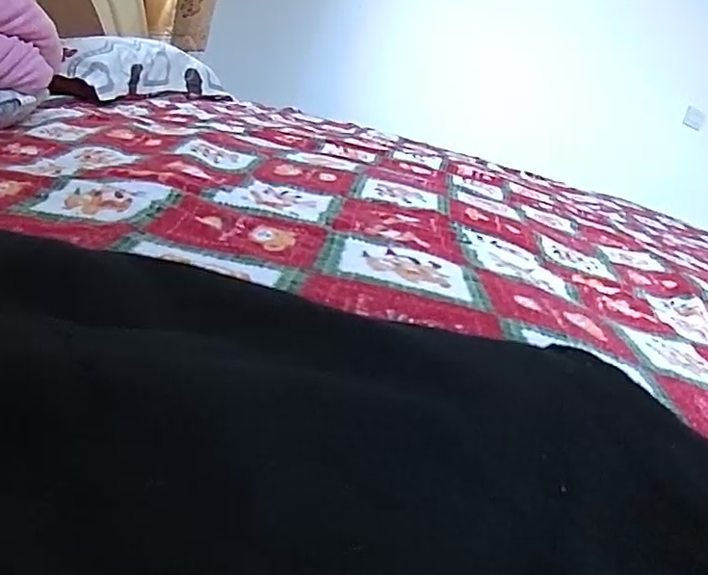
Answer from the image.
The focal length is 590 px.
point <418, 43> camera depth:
220.0 centimetres
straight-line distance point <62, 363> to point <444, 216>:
43.4 centimetres
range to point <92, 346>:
15.2 centimetres
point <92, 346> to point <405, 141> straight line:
123.5 centimetres
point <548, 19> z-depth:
212.0 centimetres
